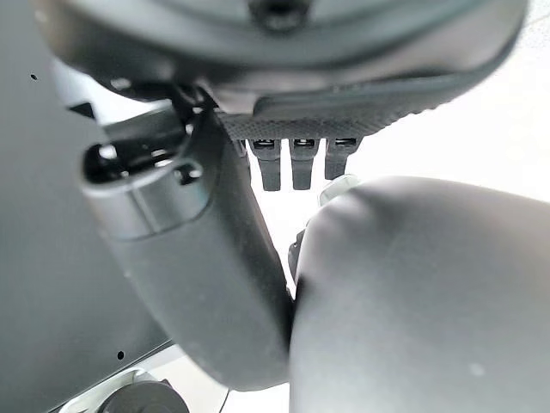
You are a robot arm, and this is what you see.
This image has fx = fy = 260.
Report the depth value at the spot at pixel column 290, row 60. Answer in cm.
Depth: 4.5 cm.
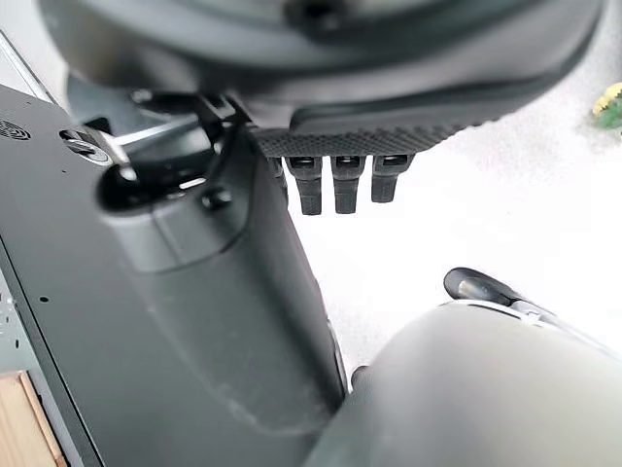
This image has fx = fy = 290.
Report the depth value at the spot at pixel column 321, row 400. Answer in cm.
Depth: 8.0 cm.
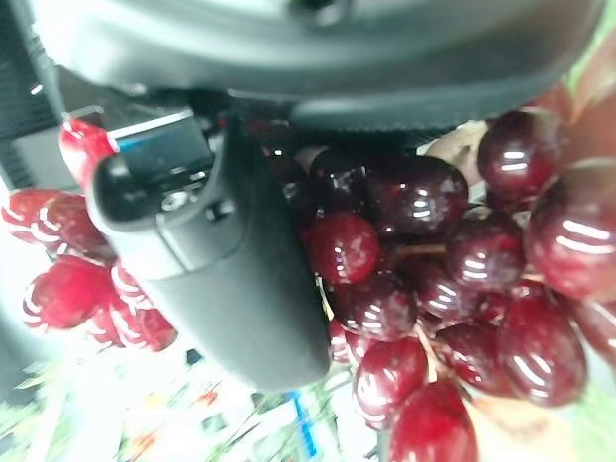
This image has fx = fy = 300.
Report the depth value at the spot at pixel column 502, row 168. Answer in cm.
Depth: 8.0 cm.
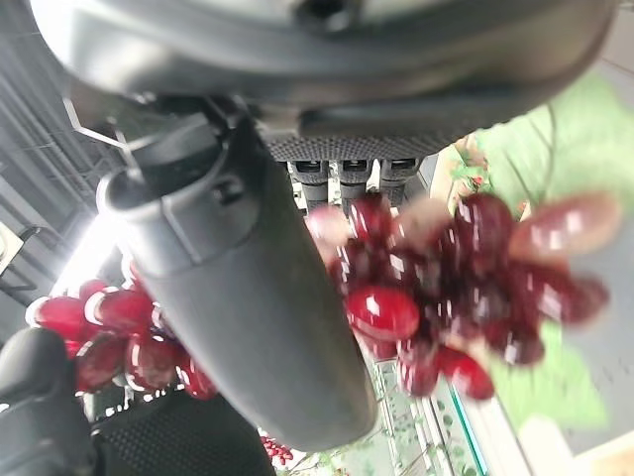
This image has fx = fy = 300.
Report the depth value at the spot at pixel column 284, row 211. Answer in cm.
Depth: 6.2 cm.
